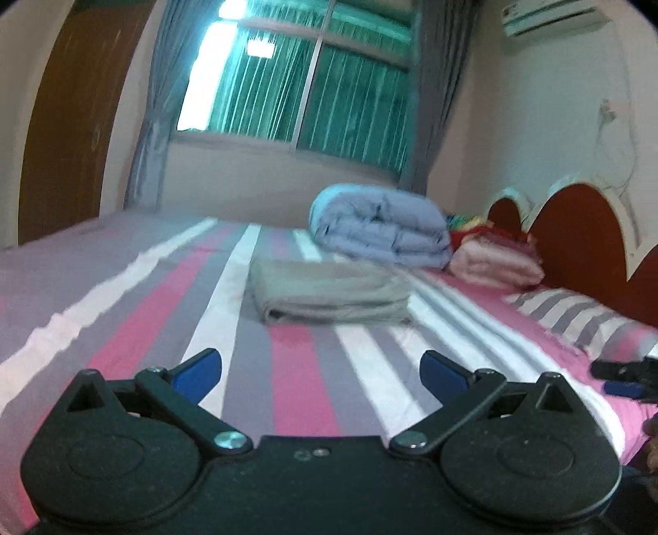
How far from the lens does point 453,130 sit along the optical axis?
6.414ft

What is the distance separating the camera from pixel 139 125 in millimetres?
1454

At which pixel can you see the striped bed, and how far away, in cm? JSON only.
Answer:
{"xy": [136, 313], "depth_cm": 37.3}

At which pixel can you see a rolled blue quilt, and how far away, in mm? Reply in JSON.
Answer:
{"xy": [383, 231], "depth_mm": 1088}

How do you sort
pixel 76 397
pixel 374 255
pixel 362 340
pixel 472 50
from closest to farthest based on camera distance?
pixel 76 397, pixel 362 340, pixel 374 255, pixel 472 50

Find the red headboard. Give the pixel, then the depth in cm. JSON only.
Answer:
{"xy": [576, 231], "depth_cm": 104.1}

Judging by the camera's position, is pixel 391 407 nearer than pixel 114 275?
Yes

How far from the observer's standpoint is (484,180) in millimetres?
1794

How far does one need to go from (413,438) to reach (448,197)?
2.325 meters

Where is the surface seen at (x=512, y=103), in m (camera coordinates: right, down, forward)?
(1.225, -1.164, 1.486)

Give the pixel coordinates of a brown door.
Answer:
[70, 115]

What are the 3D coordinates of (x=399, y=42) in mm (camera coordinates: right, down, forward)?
(563, -1820, 1767)

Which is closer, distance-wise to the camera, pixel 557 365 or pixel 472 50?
pixel 557 365

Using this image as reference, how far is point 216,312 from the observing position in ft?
1.437

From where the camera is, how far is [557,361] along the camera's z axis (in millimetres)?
504

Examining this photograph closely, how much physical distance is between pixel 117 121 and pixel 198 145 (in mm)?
608

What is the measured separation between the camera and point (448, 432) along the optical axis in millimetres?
63

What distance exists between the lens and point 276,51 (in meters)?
1.621

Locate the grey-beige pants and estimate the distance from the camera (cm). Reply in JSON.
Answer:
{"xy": [329, 290], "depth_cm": 50.6}

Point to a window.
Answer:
(296,78)

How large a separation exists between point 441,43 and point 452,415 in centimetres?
252.3

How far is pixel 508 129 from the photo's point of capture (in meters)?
1.555

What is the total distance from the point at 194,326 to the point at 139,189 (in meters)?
1.516
